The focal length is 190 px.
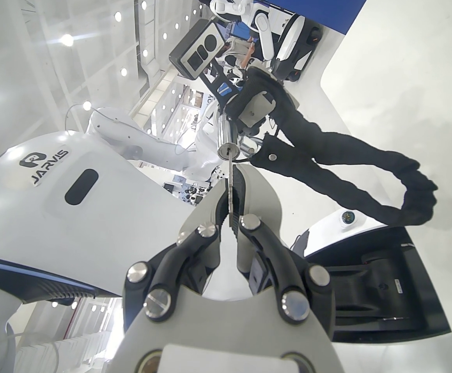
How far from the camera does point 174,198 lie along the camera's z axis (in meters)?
0.43

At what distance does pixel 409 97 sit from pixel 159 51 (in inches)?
248.99

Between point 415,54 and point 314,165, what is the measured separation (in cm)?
32.9

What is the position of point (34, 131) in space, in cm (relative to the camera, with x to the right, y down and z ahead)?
(-310.8, -88.5, 273.2)

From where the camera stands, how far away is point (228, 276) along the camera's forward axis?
36.4cm

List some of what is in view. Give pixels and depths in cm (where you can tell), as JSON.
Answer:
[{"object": "flat silver key", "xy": [231, 199], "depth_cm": 11.5}, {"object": "keyhole", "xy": [228, 150], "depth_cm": 15.2}, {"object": "chrome cylinder", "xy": [224, 134], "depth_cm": 16.0}, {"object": "black fabric sleeve", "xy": [359, 183]}]

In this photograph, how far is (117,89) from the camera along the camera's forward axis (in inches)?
164.65

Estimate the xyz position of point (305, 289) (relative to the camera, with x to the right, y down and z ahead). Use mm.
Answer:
(29, 38, 70)

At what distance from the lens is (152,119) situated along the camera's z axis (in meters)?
5.17

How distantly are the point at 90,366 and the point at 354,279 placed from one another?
5.80 meters

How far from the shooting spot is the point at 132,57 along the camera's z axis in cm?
421.3

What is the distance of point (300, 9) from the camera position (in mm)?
911

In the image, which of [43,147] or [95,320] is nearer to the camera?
[43,147]

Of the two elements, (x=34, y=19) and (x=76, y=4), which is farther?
(x=76, y=4)

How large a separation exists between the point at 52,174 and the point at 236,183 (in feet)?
1.02

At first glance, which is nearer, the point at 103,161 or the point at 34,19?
the point at 103,161

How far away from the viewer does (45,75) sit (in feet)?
8.48

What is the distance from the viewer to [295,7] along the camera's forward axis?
2.991ft
